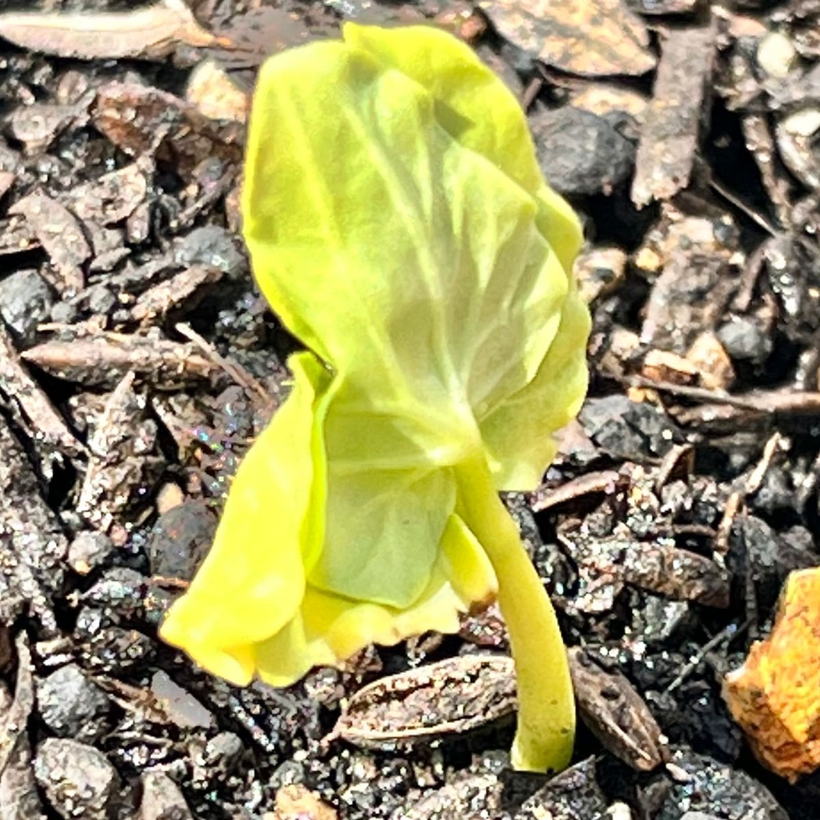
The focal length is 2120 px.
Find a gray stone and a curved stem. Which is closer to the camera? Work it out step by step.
Gray stone: at (581, 151), depth ≈ 14.1 cm
Curved stem: at (523, 628), depth ≈ 10.6 cm
Depths: 10.6 < 14.1
Closer to the camera: curved stem
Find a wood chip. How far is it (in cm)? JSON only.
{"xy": [122, 361], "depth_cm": 13.0}
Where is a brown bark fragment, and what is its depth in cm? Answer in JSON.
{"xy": [673, 115], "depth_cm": 14.6}
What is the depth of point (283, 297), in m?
0.089
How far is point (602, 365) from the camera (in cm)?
13.5
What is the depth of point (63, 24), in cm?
15.3
